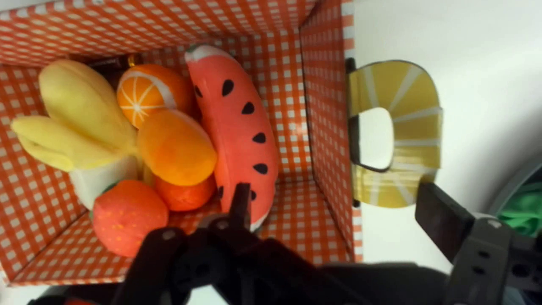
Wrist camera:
d(the point at (x=490, y=84), the watermelon toy at (x=241, y=140)) ... 200 millimetres
the basket at (x=326, y=126) distance to camera ... 195 millimetres
